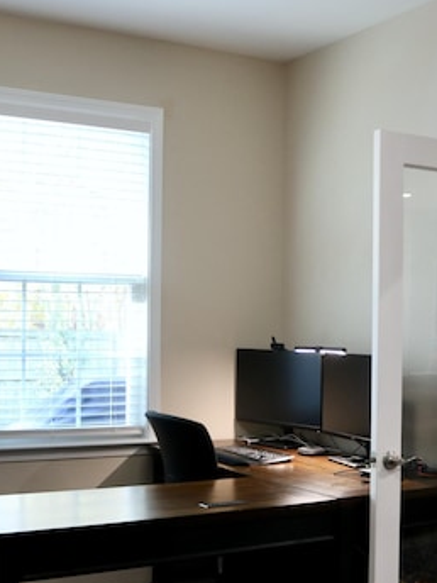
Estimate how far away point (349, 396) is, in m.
4.08
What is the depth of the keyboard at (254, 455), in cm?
414.8
